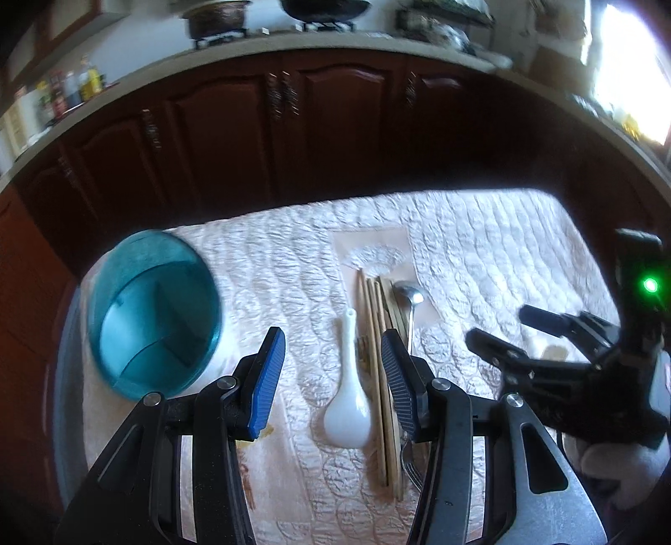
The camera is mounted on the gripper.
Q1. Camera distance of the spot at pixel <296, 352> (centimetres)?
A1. I'd say 25.8 cm.

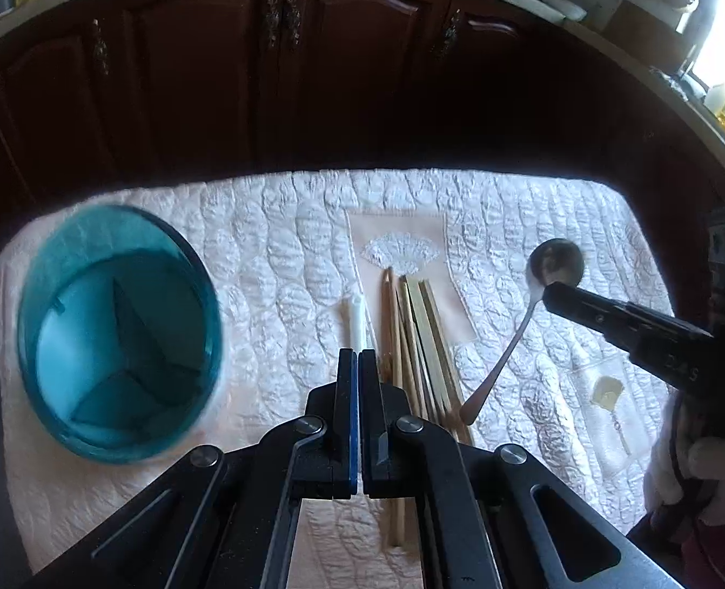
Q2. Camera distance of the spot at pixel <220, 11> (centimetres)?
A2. I'd say 45.7 cm.

